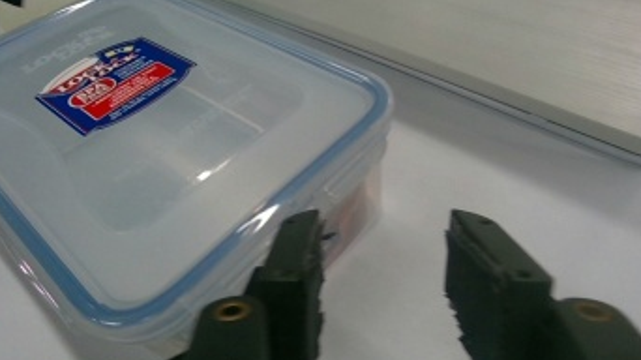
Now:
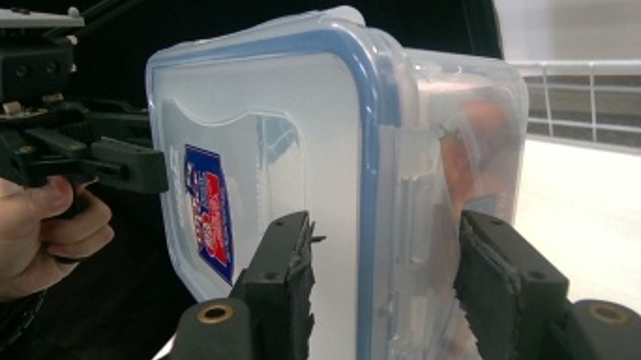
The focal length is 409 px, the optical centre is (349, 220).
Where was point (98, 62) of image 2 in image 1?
out of view
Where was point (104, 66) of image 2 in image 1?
out of view
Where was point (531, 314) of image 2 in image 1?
on the gripper
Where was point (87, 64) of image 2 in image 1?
out of view
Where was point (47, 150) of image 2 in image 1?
out of view
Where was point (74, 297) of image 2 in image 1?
out of view
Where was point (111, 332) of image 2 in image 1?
out of view
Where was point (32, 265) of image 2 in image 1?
out of view
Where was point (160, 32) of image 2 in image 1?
out of view
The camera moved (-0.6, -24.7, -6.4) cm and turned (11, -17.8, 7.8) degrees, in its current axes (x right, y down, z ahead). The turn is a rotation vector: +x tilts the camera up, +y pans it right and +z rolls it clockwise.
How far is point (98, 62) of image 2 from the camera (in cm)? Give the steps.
Same point in image 1: out of view, so can't triangulate
Depth ≈ 100.5 cm
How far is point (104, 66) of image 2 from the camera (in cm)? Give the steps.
Same point in image 1: out of view, so can't triangulate
Depth ≈ 101.7 cm
